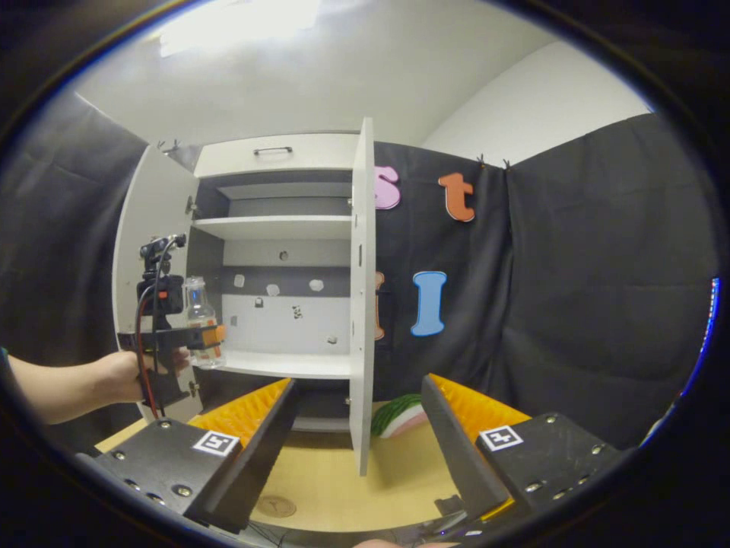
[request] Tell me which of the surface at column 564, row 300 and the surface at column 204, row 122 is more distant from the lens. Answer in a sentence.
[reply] That would be the surface at column 204, row 122.
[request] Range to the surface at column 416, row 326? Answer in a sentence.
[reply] Its depth is about 97.7 centimeters.
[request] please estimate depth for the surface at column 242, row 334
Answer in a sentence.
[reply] It's roughly 76.7 centimeters from the lens.
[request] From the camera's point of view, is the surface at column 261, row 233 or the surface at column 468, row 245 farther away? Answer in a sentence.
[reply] The surface at column 468, row 245 is further away.
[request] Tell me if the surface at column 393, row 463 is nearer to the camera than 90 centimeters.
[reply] Yes.
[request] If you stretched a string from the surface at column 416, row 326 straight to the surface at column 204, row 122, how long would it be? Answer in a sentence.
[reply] They're about 286.0 centimeters apart.
